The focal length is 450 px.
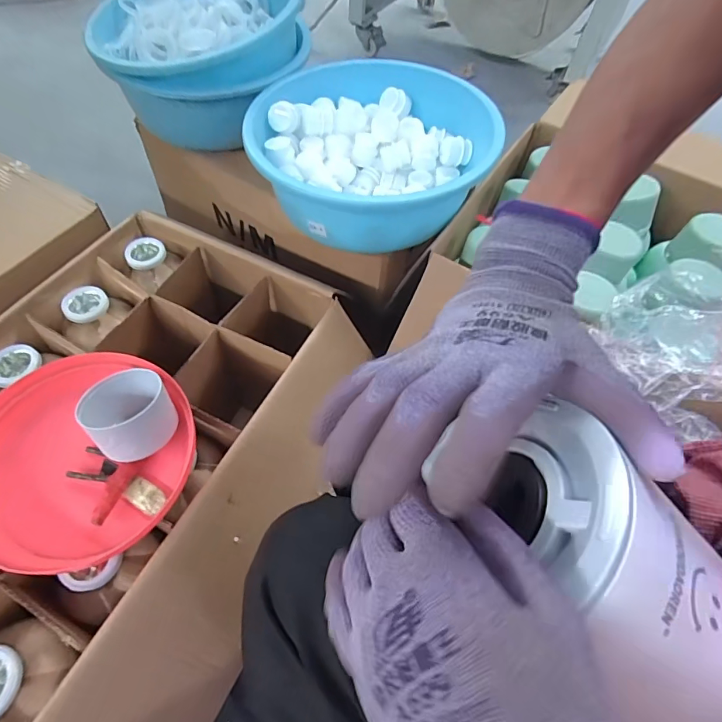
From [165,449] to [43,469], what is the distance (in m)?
0.122

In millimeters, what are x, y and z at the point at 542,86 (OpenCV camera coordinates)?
(583, -884, 1482)

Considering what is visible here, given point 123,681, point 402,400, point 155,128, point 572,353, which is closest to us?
point 402,400

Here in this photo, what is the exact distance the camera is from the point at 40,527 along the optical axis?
1.418 feet

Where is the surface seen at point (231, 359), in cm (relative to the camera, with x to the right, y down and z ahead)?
(-18.8, -0.2, 64.0)

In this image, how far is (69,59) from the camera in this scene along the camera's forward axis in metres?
1.335

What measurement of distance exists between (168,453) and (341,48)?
5.358 ft

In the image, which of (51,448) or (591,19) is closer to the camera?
(51,448)

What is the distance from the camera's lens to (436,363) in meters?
0.206

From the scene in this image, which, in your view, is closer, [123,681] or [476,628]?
[476,628]

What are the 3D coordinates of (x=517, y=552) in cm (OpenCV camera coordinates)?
(5.6, 6.9, 16.6)

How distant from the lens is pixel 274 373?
63.5 cm

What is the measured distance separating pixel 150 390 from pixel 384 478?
1.385 ft

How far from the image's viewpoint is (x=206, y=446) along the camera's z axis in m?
0.550

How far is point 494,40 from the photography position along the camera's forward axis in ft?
4.831

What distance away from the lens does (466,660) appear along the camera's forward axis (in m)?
0.136

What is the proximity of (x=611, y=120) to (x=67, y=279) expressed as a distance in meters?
0.669

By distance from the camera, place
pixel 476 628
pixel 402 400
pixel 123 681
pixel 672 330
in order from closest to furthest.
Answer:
pixel 476 628 → pixel 402 400 → pixel 123 681 → pixel 672 330

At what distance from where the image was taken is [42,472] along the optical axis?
455 millimetres

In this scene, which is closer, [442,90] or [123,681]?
[123,681]

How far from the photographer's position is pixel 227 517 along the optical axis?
48.4 centimetres

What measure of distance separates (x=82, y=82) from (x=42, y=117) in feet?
0.570

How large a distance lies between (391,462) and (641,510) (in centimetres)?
10.2
